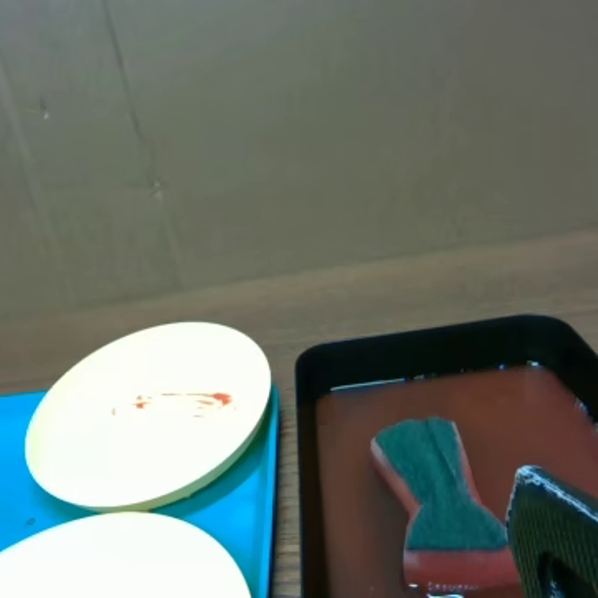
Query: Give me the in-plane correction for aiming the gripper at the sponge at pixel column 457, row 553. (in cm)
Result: Right by 9.6 cm, down by 13.8 cm.
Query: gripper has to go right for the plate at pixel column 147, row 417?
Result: No.
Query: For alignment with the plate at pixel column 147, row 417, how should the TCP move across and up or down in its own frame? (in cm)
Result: Left by 7.9 cm, down by 18.5 cm.
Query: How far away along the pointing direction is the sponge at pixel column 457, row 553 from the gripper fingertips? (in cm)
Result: 10.4 cm.
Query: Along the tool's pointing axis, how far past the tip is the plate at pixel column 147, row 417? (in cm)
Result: 26.5 cm.
